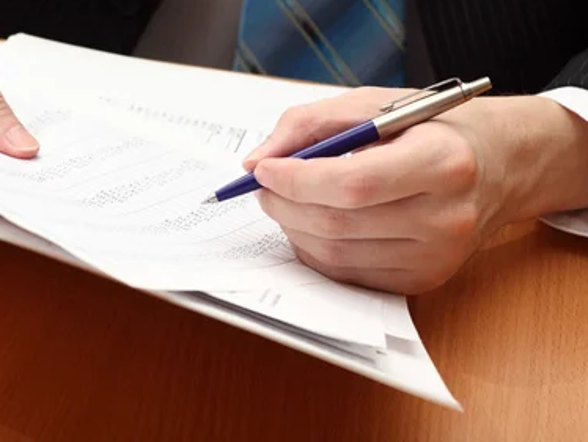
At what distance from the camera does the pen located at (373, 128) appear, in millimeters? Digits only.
618
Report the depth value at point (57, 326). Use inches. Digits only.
24.7
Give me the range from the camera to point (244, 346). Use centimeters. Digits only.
62.2
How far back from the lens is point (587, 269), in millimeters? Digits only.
681
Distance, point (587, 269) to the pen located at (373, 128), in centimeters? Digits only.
14.2
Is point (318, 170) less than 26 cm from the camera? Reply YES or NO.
NO.
